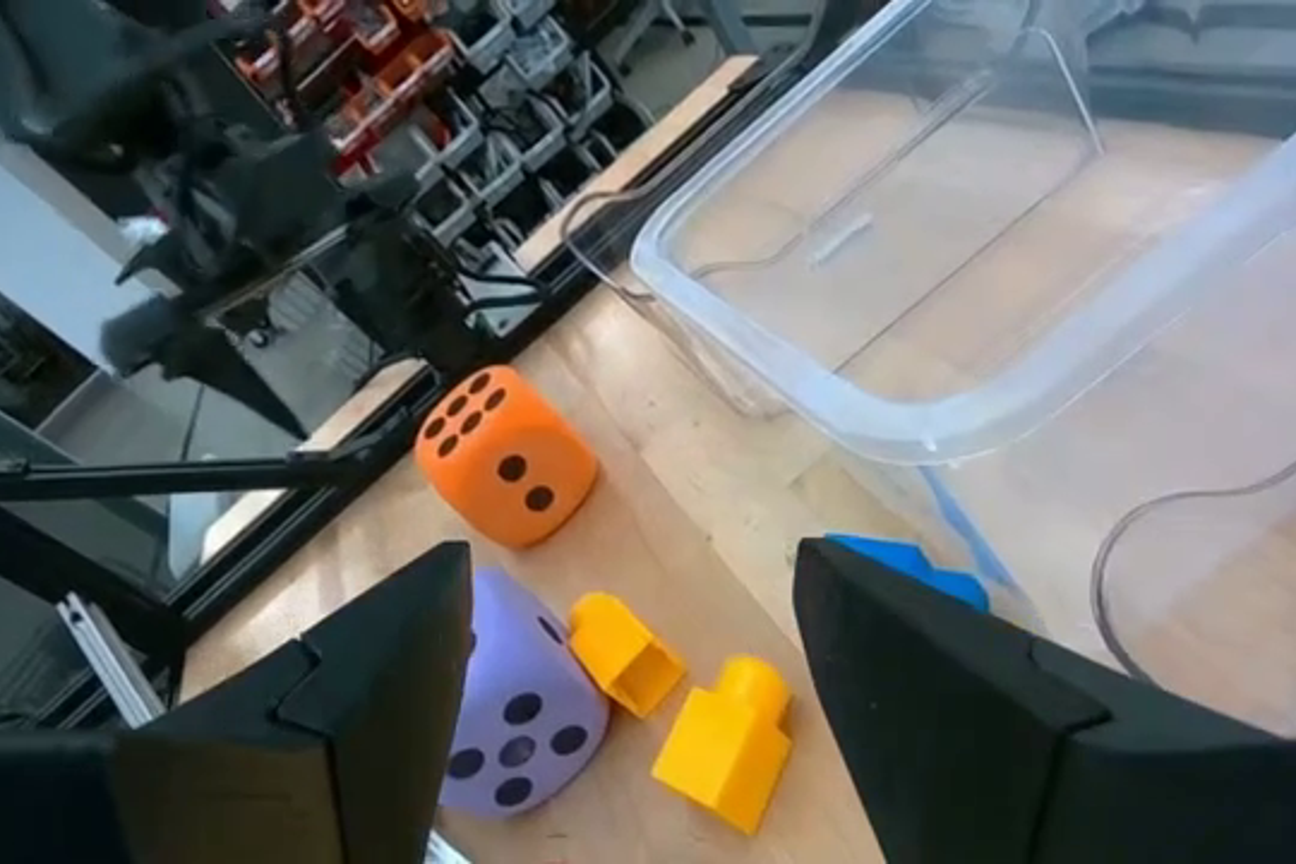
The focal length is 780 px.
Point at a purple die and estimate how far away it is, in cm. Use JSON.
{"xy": [534, 704], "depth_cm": 31.9}
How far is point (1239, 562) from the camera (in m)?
0.243
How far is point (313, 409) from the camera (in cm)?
321.8
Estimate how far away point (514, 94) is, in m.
2.099
